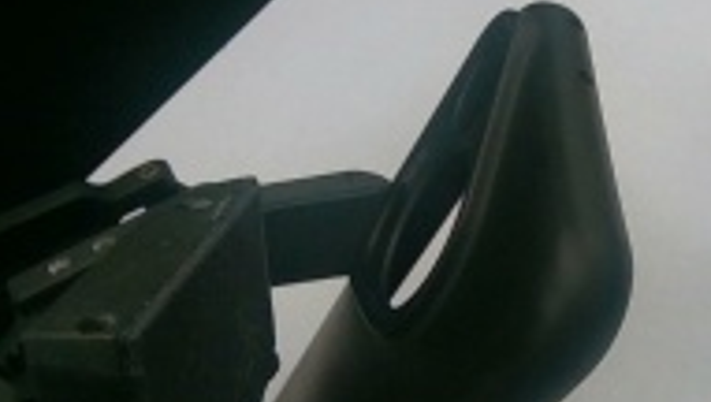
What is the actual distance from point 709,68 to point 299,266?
0.640 feet

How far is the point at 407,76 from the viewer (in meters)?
0.399

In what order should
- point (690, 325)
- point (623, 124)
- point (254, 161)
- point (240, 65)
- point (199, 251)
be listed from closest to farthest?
point (199, 251) → point (690, 325) → point (623, 124) → point (254, 161) → point (240, 65)

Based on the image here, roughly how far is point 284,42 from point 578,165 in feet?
1.294

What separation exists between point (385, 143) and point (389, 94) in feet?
0.108

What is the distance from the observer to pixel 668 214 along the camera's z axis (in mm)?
270

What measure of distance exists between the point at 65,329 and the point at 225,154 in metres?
0.375

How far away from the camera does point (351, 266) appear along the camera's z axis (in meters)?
0.185

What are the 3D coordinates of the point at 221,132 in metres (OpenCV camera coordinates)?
(-0.070, -0.037, 0.460)

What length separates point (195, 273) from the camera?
0.084m

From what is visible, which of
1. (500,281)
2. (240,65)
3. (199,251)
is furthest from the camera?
(240,65)

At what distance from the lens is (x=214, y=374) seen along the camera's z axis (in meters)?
0.087

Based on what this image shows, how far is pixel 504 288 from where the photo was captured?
0.351 ft

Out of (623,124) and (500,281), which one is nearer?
(500,281)

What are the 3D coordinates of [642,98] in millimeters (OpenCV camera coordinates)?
(113, -41, 309)

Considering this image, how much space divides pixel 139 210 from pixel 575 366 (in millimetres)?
130

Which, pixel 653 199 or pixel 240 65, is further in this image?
pixel 240 65

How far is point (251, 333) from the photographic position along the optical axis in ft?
0.320

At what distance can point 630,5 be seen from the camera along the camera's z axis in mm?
345

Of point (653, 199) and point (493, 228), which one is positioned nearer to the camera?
point (493, 228)

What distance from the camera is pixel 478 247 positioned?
114mm

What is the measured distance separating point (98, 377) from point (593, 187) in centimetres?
6.3

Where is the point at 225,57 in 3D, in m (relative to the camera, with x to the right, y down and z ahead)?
(-0.075, -0.086, 0.512)
